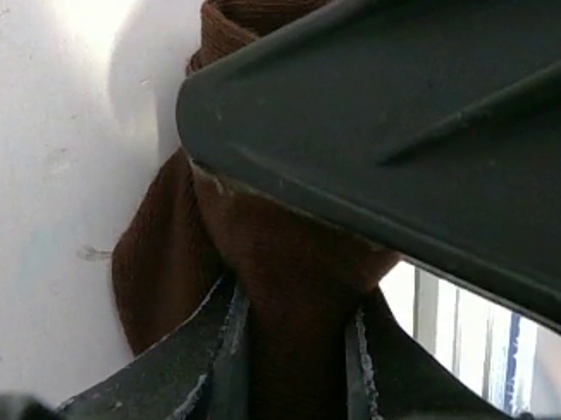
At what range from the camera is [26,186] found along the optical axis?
116mm

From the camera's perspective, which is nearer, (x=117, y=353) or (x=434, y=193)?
(x=434, y=193)

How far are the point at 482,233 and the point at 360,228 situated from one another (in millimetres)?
16

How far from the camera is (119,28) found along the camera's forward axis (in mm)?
122

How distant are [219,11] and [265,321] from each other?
55 millimetres

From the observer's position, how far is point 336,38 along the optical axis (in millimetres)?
96

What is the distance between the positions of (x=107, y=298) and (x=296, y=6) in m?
0.07

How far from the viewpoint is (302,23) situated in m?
0.10

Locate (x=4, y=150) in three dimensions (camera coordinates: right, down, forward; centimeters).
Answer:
(-4.4, -1.0, 11.2)

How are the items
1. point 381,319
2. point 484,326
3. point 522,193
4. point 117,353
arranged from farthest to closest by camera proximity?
point 484,326 → point 117,353 → point 381,319 → point 522,193

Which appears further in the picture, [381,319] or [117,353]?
[117,353]

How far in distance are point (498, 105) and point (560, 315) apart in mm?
27

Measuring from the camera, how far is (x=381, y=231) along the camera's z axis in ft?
0.29

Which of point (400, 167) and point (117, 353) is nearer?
point (400, 167)

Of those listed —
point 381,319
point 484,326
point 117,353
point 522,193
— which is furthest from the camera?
point 484,326

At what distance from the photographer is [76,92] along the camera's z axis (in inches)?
4.68

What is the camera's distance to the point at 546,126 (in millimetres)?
83

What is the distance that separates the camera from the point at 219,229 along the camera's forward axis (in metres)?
0.12

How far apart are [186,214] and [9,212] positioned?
0.104 feet

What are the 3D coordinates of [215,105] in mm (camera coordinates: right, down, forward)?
(-9, -16, 102)

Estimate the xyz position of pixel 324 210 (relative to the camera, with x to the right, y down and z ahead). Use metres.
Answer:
(0.006, 0.000, 0.092)

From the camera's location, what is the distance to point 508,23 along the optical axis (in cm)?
8.7
